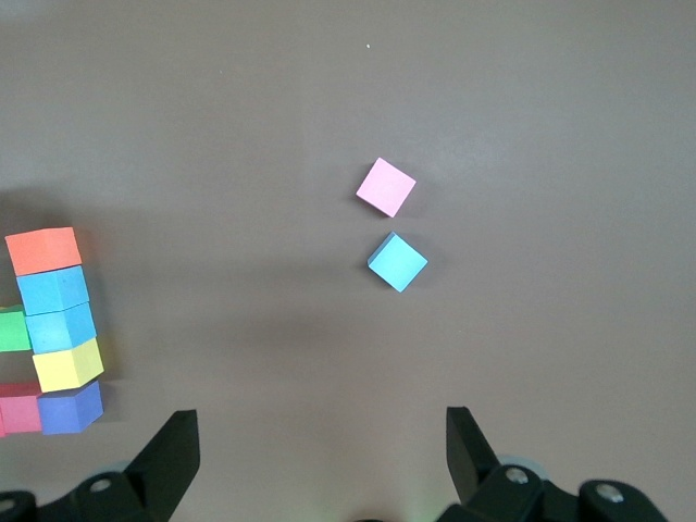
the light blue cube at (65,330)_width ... 5.7 centimeters
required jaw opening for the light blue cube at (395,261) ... 6.6 centimeters
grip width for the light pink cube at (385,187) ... 6.2 centimeters
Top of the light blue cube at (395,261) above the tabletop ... 6.0 centimeters
